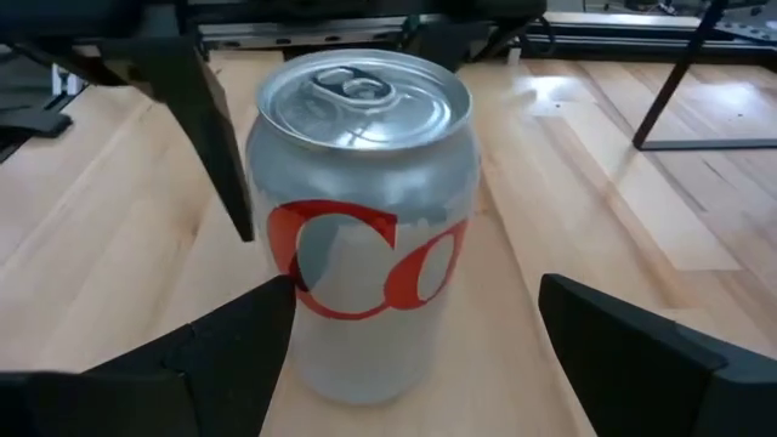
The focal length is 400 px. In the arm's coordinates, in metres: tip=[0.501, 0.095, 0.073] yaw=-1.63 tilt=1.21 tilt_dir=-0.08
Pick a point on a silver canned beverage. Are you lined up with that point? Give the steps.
Silver canned beverage: pixel (362, 162)
Where the gripper would land if lowered vertically: (424, 287)
Error right in the image ≈ -0.017 m
Error up in the image ≈ 0.006 m
Image right, in the arm's axes = (cos(yaw), sin(yaw)) = (cos(-1.63), sin(-1.63)) = (-0.059, -0.998)
Image up, in the arm's axes = (-sin(yaw), cos(yaw)) = (0.998, -0.059)
Move = error right × image right + error up × image up = -0.017 × (-0.059, -0.998) + 0.006 × (0.998, -0.059) = (0.007, 0.017) m
Target = tip + move = (0.501, 0.095) + (0.007, 0.017) = (0.508, 0.112) m
Length of the move = √(0.007² + 0.017²) = 0.018 m
Lined up (within 0.02 m)? 0.018 < 0.02, so yes
